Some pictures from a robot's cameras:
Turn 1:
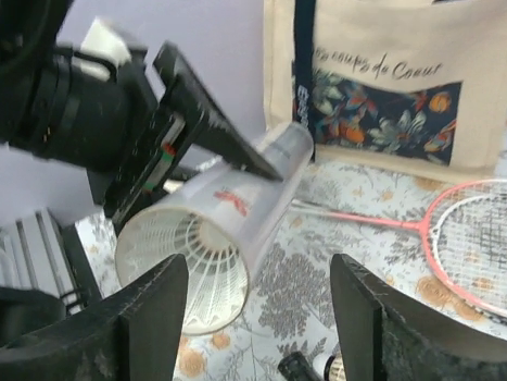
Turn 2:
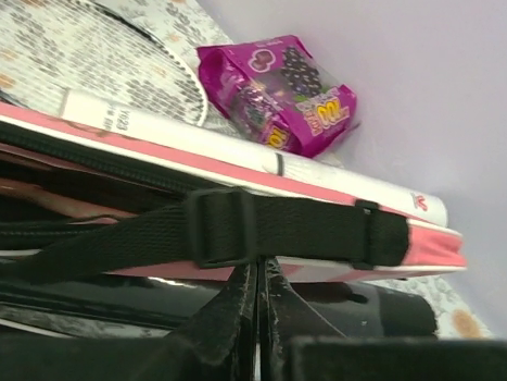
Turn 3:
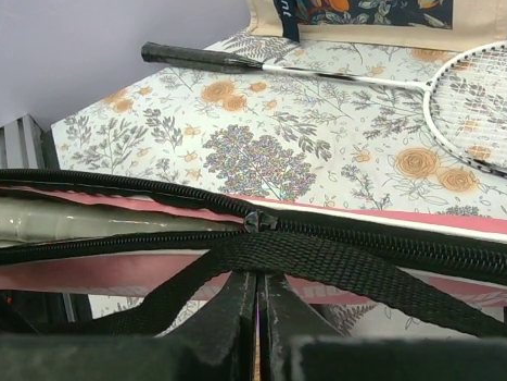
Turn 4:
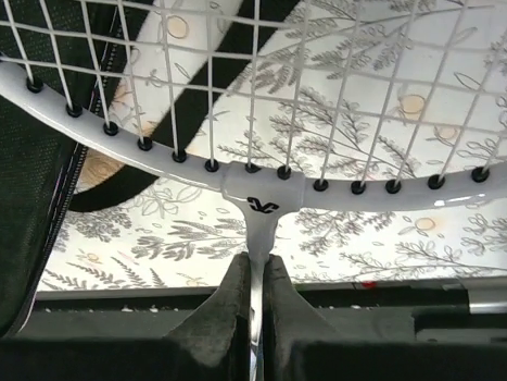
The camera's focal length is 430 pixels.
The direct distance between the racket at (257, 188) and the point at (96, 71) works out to 4.1 in.
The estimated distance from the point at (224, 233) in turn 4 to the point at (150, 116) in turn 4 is 3.3 in.
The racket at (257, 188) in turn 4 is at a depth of 4.3 in.
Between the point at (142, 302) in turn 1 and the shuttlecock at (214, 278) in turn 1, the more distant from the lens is the shuttlecock at (214, 278) in turn 1.
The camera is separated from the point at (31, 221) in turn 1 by 25.6 in.
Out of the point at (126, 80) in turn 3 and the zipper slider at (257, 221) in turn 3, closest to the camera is the zipper slider at (257, 221) in turn 3.
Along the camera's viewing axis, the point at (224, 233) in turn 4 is 9.9 in out.
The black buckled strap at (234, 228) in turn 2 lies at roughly 4.9 in from the camera.
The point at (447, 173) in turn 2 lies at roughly 18.6 in from the camera.
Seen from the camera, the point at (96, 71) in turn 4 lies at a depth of 6.9 in.
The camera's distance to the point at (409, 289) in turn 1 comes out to 18.9 in.
